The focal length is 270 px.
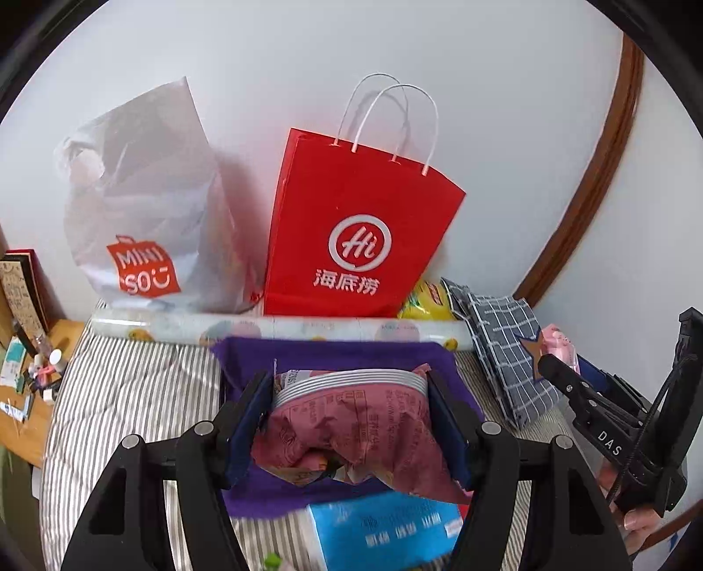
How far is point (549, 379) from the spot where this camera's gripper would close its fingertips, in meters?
0.157

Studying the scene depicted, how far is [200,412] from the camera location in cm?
26.0

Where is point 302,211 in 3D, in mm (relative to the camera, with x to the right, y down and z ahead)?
(-53, -112, 304)

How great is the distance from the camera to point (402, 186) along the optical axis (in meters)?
0.300

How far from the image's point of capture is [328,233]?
1.091 feet

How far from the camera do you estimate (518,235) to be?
21.19 inches

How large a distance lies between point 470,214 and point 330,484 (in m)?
0.512

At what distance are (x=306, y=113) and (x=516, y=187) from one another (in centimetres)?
43.6

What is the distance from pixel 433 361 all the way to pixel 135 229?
450mm

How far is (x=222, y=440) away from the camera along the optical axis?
6.5cm

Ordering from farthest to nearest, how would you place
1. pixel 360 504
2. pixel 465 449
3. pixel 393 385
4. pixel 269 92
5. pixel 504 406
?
pixel 504 406
pixel 269 92
pixel 360 504
pixel 393 385
pixel 465 449

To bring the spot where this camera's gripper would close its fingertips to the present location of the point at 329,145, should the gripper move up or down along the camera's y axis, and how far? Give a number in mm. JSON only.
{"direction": "up", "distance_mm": 207}

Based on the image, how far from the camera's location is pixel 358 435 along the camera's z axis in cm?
8.0

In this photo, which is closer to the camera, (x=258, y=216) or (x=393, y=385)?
(x=393, y=385)

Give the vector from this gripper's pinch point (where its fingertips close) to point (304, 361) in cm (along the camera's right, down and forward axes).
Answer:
(-5.6, 3.9, 22.0)

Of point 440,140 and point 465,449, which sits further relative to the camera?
point 440,140

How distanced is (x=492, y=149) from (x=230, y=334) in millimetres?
523

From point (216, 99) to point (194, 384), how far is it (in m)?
0.374

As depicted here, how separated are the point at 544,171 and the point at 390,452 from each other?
63.7 cm

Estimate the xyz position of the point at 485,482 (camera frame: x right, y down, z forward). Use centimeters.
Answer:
(3.4, 4.3, 4.8)

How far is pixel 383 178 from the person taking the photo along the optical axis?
29.1 cm

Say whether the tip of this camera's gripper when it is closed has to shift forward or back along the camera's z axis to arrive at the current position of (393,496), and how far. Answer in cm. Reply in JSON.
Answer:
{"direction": "forward", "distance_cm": 6.8}

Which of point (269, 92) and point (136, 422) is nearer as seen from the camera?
point (136, 422)

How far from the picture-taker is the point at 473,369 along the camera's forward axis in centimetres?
46.2

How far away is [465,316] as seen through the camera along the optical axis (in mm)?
505

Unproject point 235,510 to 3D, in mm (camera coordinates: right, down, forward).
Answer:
(-97, 178, 170)

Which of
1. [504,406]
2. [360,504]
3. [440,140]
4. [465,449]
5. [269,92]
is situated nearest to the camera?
[465,449]
